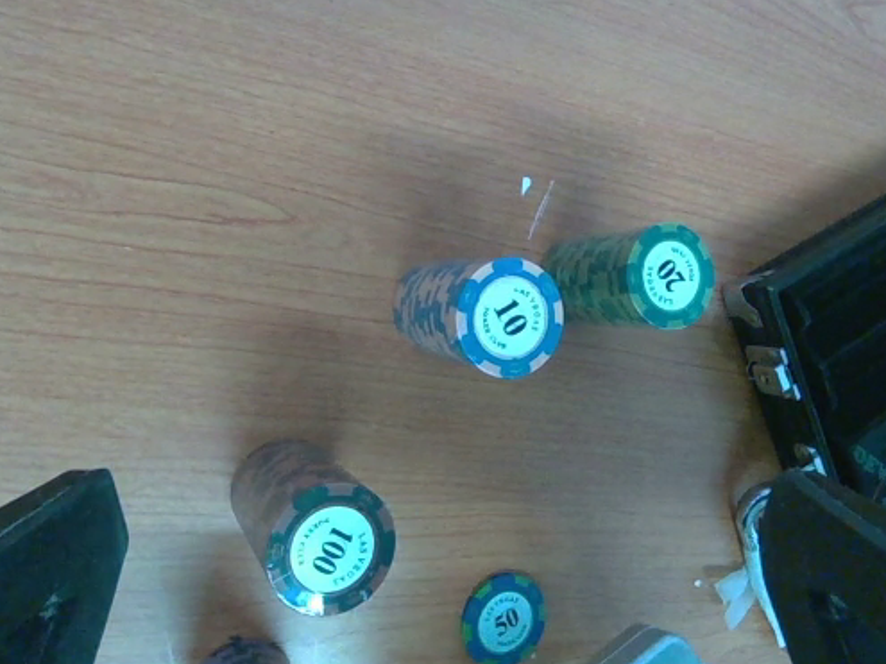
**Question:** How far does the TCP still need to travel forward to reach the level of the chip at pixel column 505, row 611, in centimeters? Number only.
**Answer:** 13.8

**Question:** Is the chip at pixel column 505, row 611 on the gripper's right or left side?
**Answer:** right

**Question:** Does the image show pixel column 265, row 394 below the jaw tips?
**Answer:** no

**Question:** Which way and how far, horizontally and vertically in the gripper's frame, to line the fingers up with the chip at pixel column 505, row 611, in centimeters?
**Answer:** 2.8 to the right, 19.2 down

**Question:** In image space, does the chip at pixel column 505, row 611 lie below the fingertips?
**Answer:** yes

